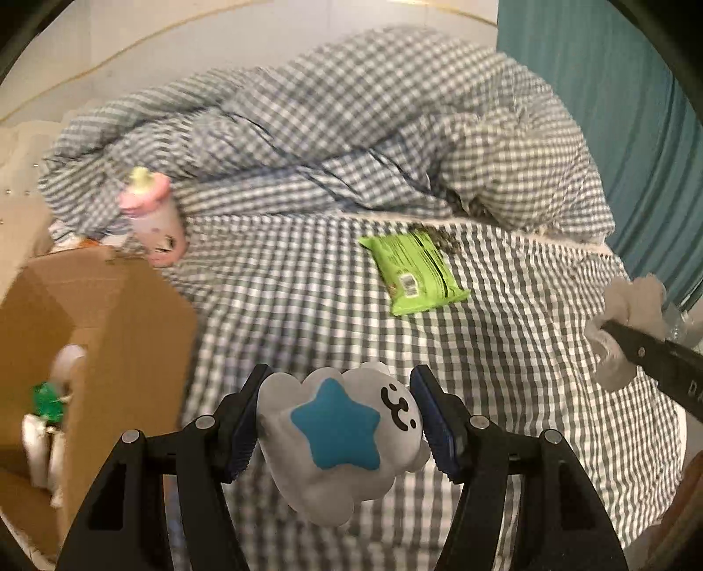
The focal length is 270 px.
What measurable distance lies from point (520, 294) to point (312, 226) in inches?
13.29

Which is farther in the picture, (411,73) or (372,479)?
(411,73)

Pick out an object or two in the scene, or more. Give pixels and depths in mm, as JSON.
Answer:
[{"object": "box", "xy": [110, 316], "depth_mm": 147}, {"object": "white toy", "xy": [341, 443], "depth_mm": 76}, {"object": "checked bed", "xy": [308, 316], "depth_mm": 312}]

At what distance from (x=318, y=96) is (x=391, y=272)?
0.27 meters

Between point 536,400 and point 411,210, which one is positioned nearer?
point 536,400

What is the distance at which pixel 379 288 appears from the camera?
34.1 centimetres

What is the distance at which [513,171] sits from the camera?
319mm

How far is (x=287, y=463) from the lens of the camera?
0.07 meters

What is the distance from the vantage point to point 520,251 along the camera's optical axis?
1.269 ft

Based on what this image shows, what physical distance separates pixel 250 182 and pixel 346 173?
0.16 m

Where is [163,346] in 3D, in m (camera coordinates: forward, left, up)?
(0.201, 0.159, -0.041)

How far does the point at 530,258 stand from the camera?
15.01 inches

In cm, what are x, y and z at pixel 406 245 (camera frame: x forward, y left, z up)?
(35.1, -8.6, 7.3)

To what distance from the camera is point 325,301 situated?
32.8 cm

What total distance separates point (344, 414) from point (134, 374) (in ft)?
0.60

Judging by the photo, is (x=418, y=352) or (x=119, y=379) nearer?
(x=119, y=379)

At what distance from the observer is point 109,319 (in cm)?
14.5

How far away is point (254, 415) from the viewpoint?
0.09 meters
